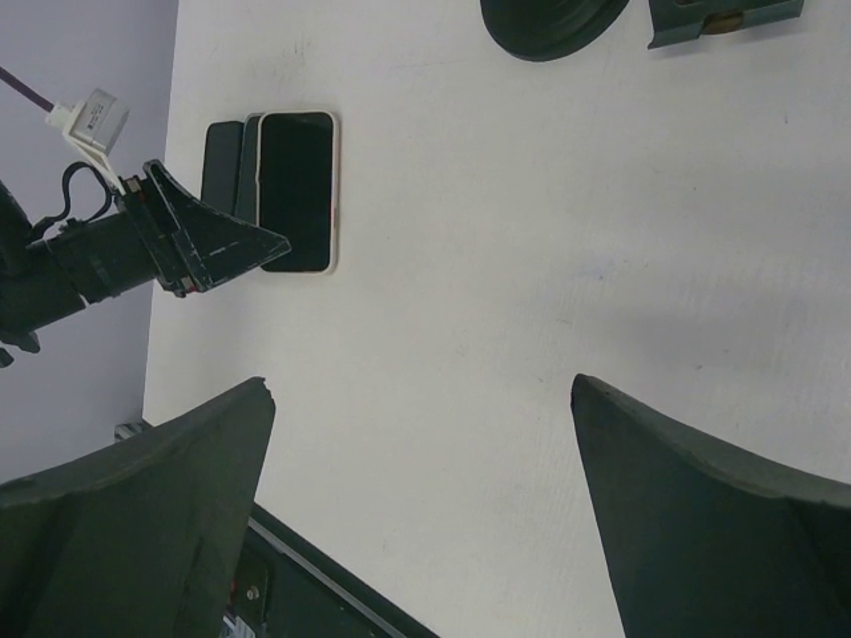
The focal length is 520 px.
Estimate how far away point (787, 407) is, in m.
0.267
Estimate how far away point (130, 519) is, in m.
0.079
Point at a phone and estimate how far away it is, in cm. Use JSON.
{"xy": [297, 142], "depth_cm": 49.3}
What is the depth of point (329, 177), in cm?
46.7
